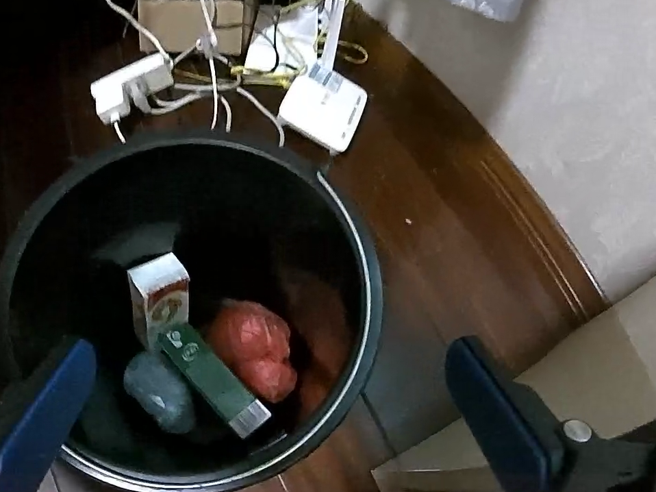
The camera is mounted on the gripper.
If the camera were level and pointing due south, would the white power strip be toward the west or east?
east
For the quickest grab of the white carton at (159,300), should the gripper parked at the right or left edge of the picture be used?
left
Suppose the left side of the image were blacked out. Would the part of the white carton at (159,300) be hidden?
yes
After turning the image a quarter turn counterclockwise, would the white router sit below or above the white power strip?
above
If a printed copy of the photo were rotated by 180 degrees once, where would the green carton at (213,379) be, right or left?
right
